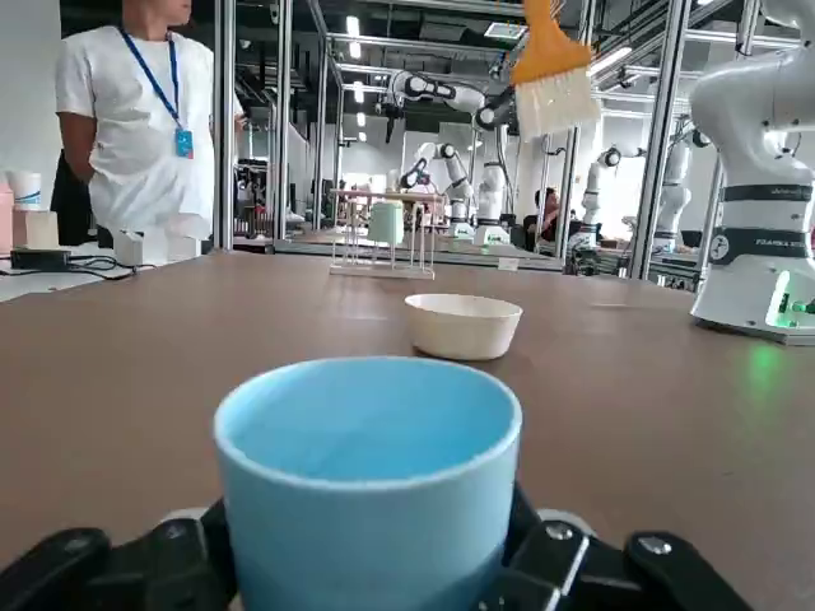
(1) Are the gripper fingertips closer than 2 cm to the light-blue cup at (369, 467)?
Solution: yes
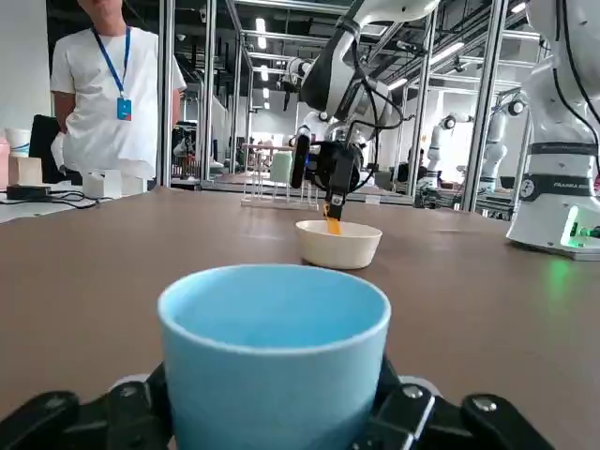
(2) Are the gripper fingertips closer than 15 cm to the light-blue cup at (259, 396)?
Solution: yes
